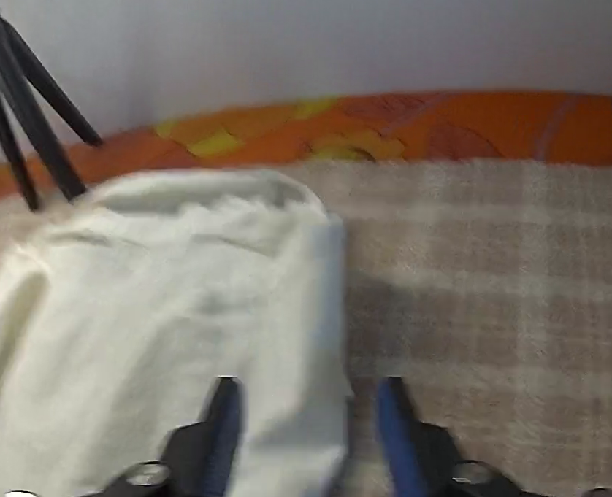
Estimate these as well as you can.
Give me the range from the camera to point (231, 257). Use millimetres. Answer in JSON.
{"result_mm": 191}

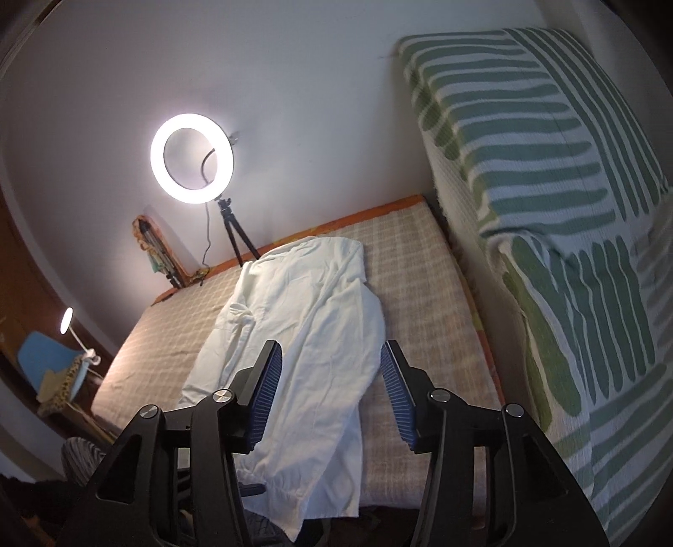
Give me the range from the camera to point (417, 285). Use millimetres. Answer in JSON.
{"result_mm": 386}

